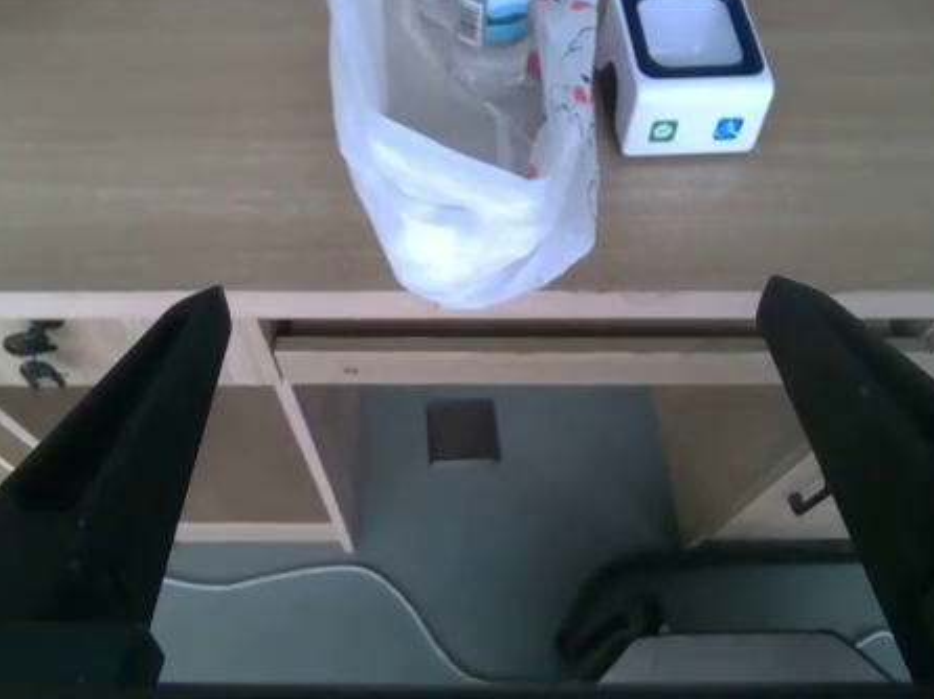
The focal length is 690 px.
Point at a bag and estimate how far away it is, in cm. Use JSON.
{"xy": [470, 176], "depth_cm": 32.0}
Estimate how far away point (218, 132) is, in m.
0.490
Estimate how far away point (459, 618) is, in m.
0.972
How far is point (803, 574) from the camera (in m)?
1.010
